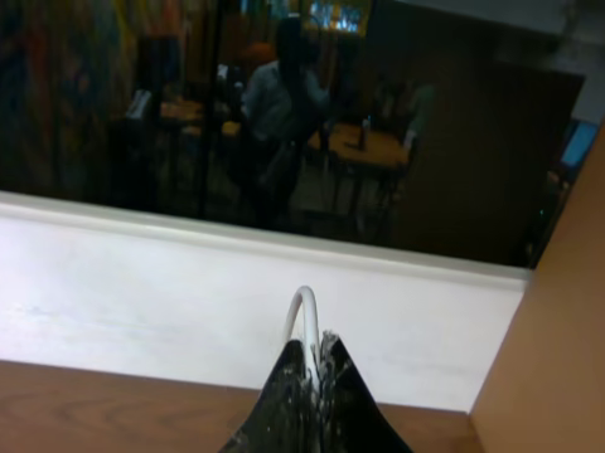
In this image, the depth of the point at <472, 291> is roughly 82.7 centimetres.
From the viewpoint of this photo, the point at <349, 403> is 6.7 centimetres away.
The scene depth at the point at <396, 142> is 73.4 centimetres.
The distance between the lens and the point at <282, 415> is 6.5 centimetres.
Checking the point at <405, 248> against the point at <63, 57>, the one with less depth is the point at <63, 57>.
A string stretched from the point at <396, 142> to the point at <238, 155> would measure 28.6 centimetres.
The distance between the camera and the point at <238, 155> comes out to 75.0 centimetres.
